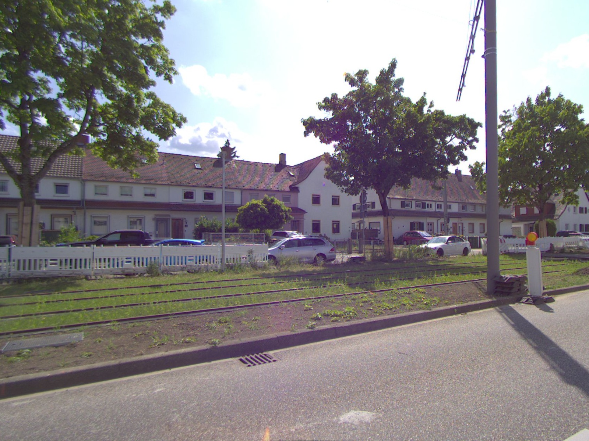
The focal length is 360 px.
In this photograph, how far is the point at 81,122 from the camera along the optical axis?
1354 centimetres

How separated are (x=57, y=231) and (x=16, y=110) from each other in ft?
49.6

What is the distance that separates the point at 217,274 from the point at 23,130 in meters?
8.08

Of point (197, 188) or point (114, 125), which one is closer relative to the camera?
point (114, 125)

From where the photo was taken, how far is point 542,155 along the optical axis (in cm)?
2460

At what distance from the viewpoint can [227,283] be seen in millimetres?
10469

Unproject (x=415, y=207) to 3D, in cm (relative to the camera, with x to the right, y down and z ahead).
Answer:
(1543, -164, 4555)

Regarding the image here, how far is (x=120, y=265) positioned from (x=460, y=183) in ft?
170

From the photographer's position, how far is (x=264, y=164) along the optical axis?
3991 cm

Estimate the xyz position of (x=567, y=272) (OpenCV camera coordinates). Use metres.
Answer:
(9.13, 1.67, 11.65)

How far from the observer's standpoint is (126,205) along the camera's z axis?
29.4 m

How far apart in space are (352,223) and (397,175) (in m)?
31.7

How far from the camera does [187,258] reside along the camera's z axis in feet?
46.6

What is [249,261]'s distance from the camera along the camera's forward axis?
15331mm

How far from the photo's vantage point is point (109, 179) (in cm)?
2952

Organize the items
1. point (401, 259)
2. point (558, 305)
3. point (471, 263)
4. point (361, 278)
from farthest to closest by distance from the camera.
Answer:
1. point (401, 259)
2. point (471, 263)
3. point (361, 278)
4. point (558, 305)

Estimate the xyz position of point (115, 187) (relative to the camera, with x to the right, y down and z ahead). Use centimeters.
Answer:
(-1425, -250, 2971)

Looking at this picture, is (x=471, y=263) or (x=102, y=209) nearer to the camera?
(x=471, y=263)

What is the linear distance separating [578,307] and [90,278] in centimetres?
1281

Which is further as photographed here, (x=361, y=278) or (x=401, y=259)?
(x=401, y=259)

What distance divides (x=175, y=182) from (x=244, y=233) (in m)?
8.09

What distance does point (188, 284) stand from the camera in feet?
33.2

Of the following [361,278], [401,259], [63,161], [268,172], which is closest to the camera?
[361,278]
